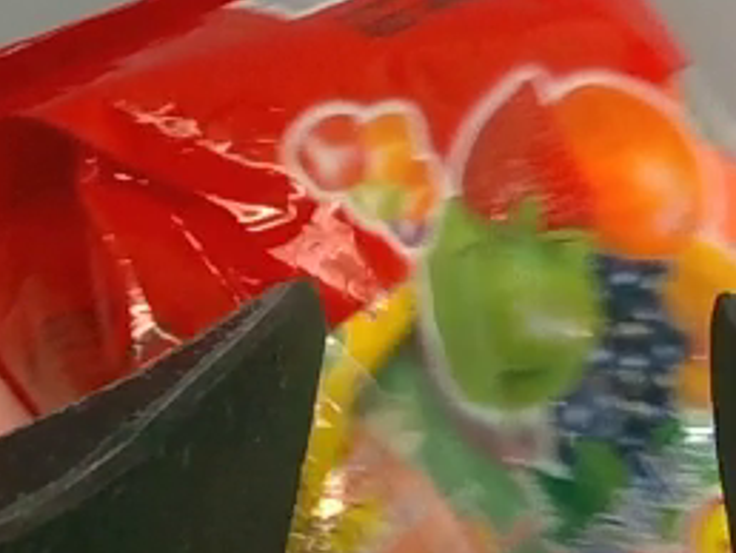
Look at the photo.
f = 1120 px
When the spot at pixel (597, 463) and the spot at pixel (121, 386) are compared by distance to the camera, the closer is the spot at pixel (121, 386).
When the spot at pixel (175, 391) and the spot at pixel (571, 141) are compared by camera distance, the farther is the spot at pixel (571, 141).
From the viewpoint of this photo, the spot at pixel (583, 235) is 18cm away.
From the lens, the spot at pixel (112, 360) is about 16cm away.
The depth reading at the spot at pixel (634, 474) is 17cm.
